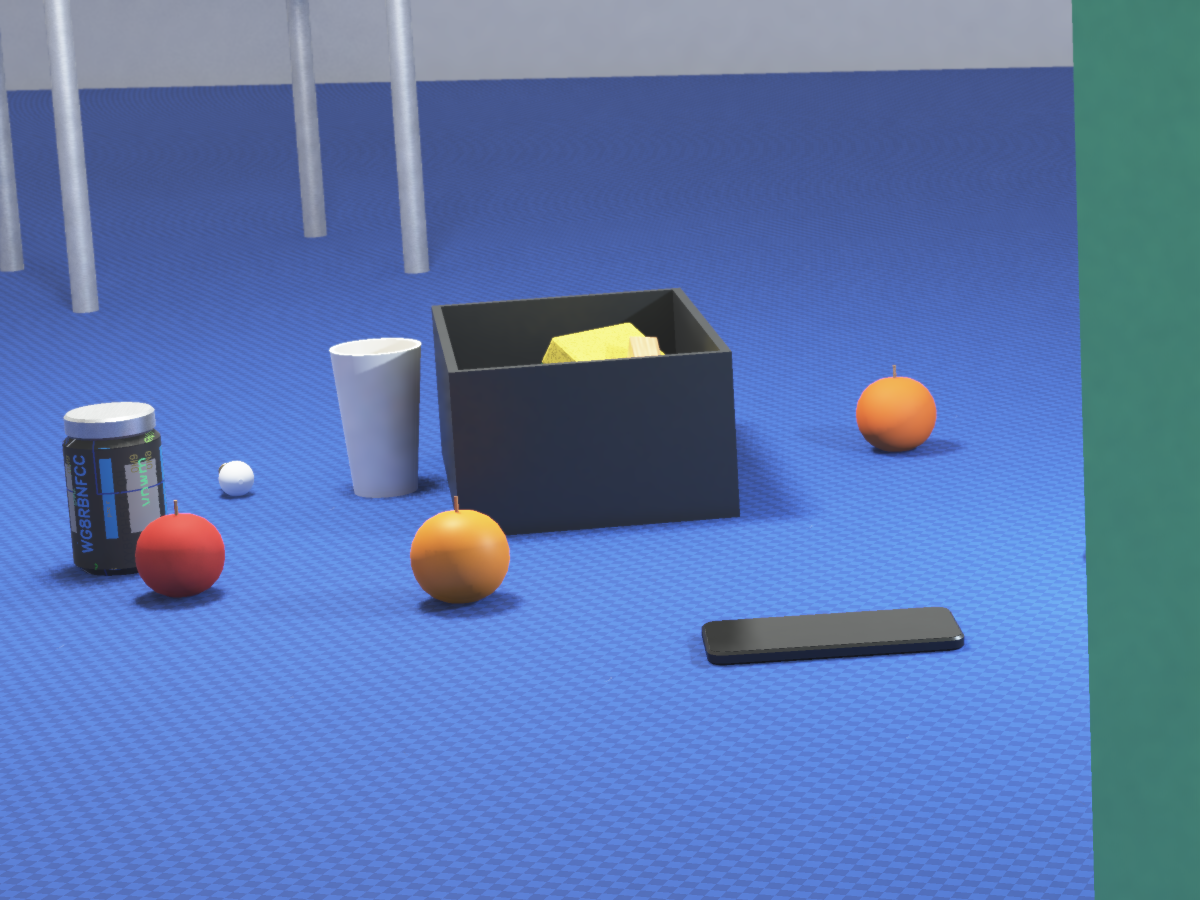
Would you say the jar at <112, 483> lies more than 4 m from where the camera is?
No.
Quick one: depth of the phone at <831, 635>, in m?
Approx. 1.80 m.
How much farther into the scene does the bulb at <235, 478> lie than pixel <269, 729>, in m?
Approx. 0.59 m.
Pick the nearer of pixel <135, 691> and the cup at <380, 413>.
Pixel <135, 691>.
